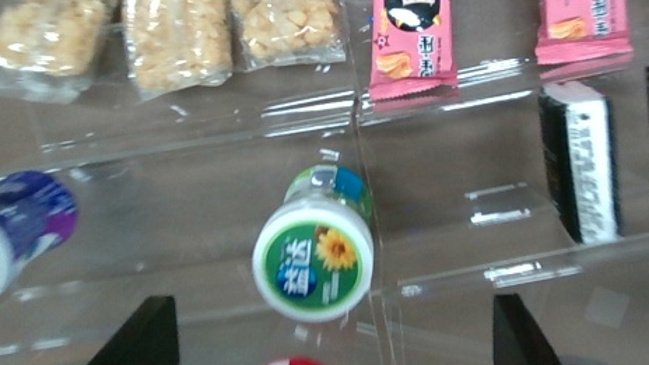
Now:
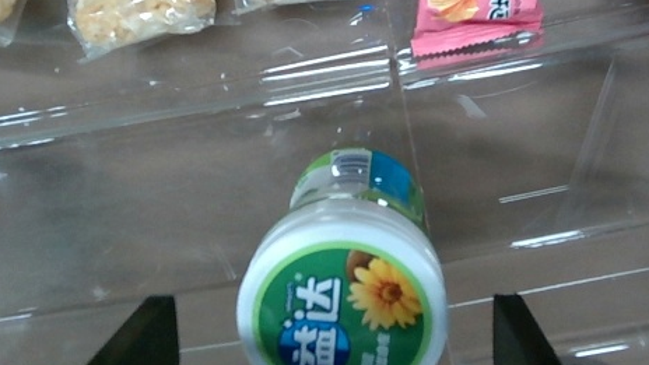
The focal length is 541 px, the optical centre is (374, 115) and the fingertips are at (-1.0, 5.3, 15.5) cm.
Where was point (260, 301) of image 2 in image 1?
[266, 255]
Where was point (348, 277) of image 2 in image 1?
[315, 239]
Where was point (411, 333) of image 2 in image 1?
[351, 272]
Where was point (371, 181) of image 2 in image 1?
[336, 187]
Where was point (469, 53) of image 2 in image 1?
[407, 99]
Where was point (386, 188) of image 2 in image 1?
[345, 191]
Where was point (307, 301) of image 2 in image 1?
[292, 254]
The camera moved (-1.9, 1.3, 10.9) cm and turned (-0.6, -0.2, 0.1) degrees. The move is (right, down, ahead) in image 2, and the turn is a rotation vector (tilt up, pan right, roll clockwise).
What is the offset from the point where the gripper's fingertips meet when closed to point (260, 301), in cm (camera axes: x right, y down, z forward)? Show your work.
Match in image 1: (266, 255)
Lens distortion: small
With the camera's turn undone = (266, 255) rotated by (0.6, 0.2, -0.1) degrees = (268, 249)
Disparity in y = 249 − 301 = -52 px
Pixels from centre = 249 − 115 = 134 px
Depth = (focal length × move down − pixels from centre × move ahead) ÷ disparity = (541 × 1.3 − 134 × 10.9) ÷ (-52) = (703.3 − 1460.6) ÷ (-52) = -757.3 ÷ (-52) = 14.6 cm
Right of the camera = (x − centre x) × depth ÷ focal length = (260 − 374) × 14.6 ÷ 541 = -3.1 cm
Down from the camera = (y − centre y) × depth ÷ focal length = (301 − 115) × 14.6 ÷ 541 = 5.0 cm
Offset = (right, down, depth) − fingertips = (-3.1, 5.0, 14.6) − (-1.0, 5.3, 15.5) = (-2.1, -0.3, -0.9) cm
Between the fingers? maybe
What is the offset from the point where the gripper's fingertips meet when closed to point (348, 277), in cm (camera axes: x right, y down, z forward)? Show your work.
Match in image 1: (315, 239)
Lens distortion: small
With the camera's turn undone = (315, 239) rotated by (0.6, 0.2, -0.1) degrees = (317, 233)
Disparity in y = 233 − 277 = -44 px
Pixels from centre = 233 − 115 = 118 px
Depth = (focal length × move down − pixels from centre × move ahead) ÷ disparity = (541 × 1.3 − 118 × 10.9) ÷ (-44) = (703.3 − 1286.2) ÷ (-44) = -582.9 ÷ (-44) = 13.2 cm
Right of the camera = (x − centre x) × depth ÷ focal length = (348 − 374) × 13.2 ÷ 541 = -0.6 cm
Down from the camera = (y − centre y) × depth ÷ focal length = (277 − 115) × 13.2 ÷ 541 = 4.0 cm
Offset = (right, down, depth) − fingertips = (-0.6, 4.0, 13.2) − (-1.0, 5.3, 15.5) = (0.4, -1.3, -2.3) cm
Between the fingers? maybe
